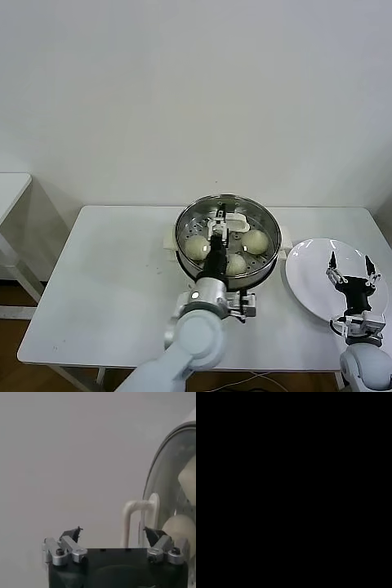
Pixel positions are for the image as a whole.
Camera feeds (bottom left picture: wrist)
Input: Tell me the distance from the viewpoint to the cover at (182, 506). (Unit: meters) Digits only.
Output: 0.32
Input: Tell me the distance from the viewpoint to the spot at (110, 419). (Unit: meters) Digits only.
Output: 0.56
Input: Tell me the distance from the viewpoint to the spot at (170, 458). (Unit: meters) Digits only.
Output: 0.28
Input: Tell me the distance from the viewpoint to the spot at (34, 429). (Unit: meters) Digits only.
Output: 0.54
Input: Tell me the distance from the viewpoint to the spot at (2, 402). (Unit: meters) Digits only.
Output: 0.54
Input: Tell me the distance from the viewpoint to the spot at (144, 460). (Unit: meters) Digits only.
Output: 0.55
